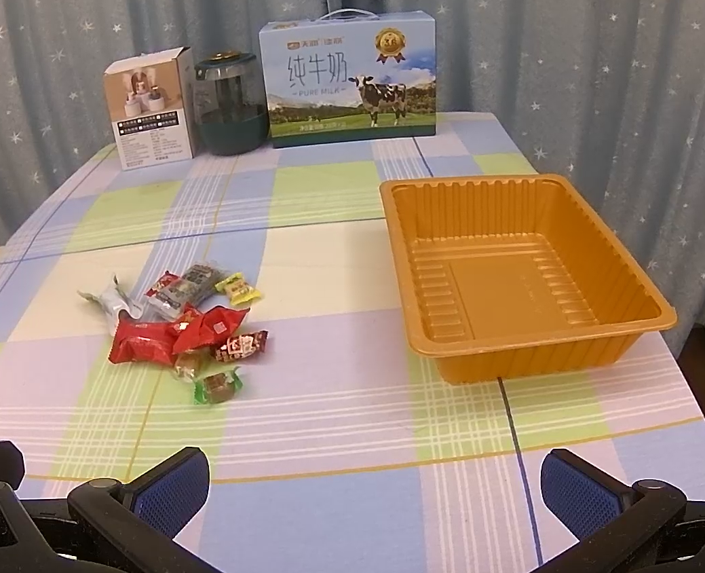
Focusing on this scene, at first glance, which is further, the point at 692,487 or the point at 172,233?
the point at 172,233

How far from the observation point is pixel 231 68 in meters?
0.746

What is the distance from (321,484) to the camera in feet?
1.082

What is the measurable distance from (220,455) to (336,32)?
64.0 centimetres

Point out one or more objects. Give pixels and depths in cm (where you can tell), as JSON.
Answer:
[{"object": "small white box", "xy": [152, 114], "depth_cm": 77.5}, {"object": "milk carton", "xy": [351, 79], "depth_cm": 76.5}, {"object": "orange tray", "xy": [519, 354], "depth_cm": 35.5}, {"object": "dark glass jar", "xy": [231, 109]}]

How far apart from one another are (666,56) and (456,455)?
110.1 centimetres

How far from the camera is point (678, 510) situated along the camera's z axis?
0.222 ft

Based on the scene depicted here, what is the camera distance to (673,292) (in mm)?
1218

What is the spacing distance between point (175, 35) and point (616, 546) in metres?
1.073

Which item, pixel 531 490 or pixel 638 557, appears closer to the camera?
pixel 638 557

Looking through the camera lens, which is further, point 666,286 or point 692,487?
point 666,286

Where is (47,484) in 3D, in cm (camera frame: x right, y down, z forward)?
(-24.8, 15.2, 33.2)

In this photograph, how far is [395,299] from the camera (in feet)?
1.603

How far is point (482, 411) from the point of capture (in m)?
0.369

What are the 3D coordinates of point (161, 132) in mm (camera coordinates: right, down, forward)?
(-323, -265, 794)

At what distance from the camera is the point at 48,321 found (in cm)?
50.1

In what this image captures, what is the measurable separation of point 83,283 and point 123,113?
0.361 metres

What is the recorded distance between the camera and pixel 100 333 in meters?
0.479
